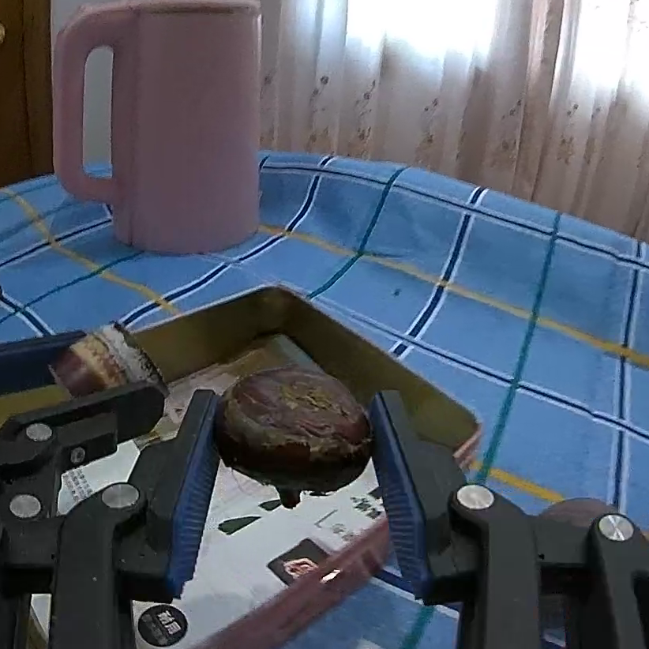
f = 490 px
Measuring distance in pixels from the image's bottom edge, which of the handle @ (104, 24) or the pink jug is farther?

the handle

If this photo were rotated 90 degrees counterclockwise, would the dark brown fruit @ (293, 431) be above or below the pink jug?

above

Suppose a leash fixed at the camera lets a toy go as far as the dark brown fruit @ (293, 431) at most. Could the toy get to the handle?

no

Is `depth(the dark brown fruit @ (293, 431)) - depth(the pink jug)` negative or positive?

negative

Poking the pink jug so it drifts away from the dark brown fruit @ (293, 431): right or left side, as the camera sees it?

right

